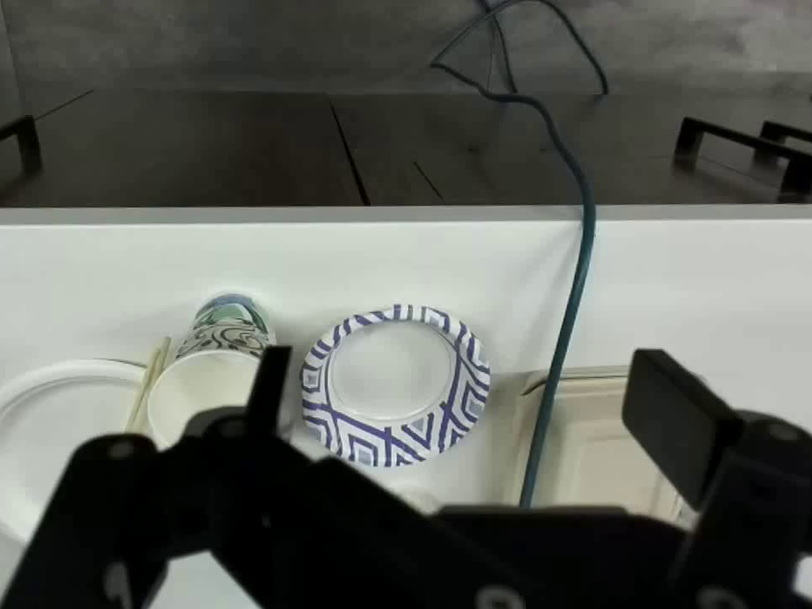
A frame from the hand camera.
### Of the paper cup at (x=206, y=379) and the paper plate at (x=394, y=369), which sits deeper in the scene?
The paper plate

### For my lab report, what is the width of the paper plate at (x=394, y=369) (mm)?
147 mm

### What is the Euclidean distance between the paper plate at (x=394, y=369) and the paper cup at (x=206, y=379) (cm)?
18 cm

